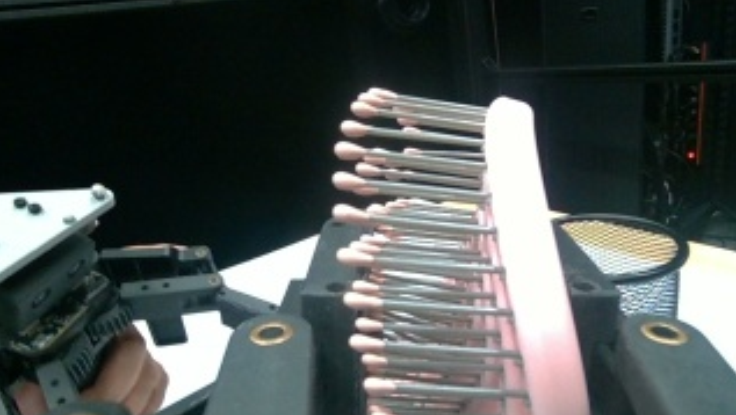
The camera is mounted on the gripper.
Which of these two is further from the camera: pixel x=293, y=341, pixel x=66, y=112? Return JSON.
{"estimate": "pixel x=66, y=112"}
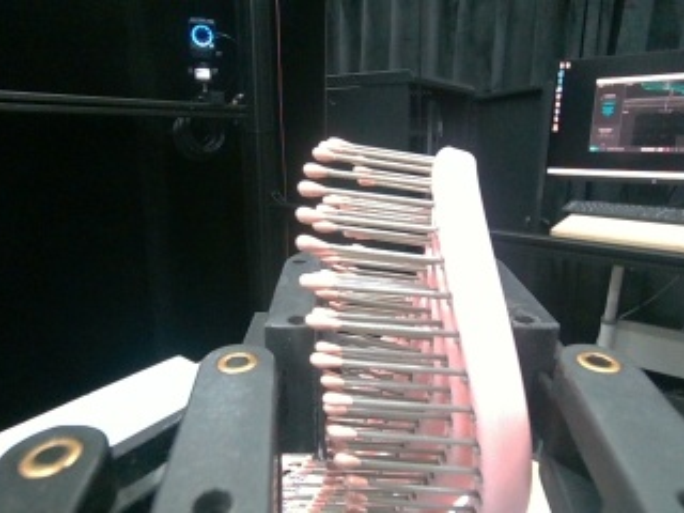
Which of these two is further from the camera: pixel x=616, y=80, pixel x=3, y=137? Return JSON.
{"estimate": "pixel x=616, y=80"}
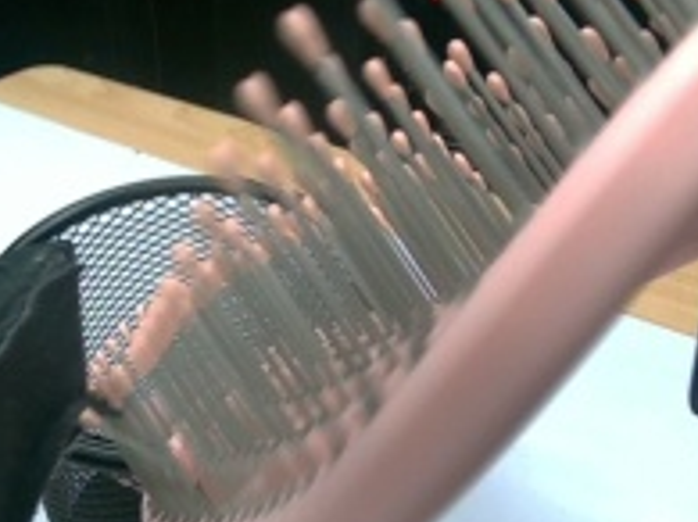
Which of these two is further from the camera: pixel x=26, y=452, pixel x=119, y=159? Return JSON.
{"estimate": "pixel x=119, y=159"}
